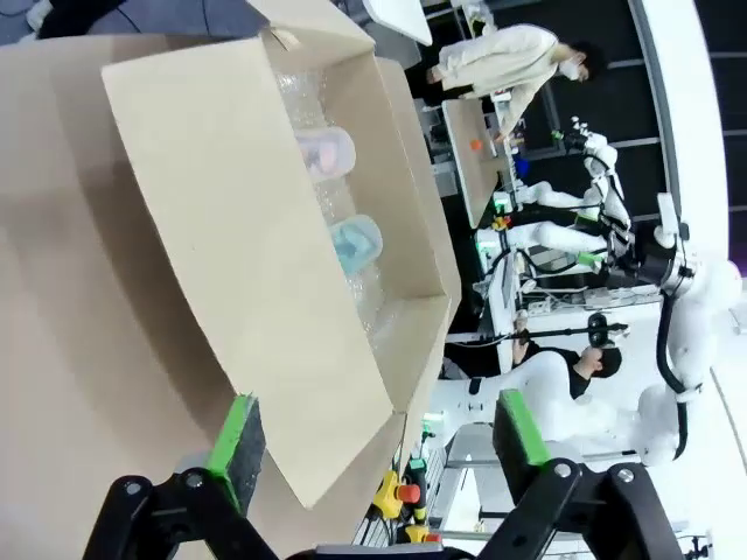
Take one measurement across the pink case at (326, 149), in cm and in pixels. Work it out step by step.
True span ≈ 6.1 cm
Edges: (321, 128), (334, 178)
Span in the image = sqrt((334 - 321)^2 + (178 - 128)^2) = 52 px
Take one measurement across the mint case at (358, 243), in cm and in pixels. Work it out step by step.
True span ≈ 6.4 cm
Edges: (346, 219), (368, 264)
Span in the image = sqrt((368 - 346)^2 + (264 - 219)^2) = 50 px
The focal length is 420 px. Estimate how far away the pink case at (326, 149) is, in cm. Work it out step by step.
Distance from the camera = focal length * true span / span in the image = 420 * 6.1 / 52 = 49.3 cm
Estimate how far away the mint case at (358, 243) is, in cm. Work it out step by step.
Distance from the camera = focal length * true span / span in the image = 420 * 6.4 / 50 = 53.8 cm
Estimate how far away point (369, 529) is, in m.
0.78
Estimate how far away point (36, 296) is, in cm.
19.5
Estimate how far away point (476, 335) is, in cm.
232.5
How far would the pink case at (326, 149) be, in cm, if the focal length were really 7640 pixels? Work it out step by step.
Distance from the camera = focal length * true span / span in the image = 7640 * 6.1 / 52 = 896.2 cm
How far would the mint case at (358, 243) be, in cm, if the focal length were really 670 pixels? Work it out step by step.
Distance from the camera = focal length * true span / span in the image = 670 * 6.4 / 50 = 85.8 cm
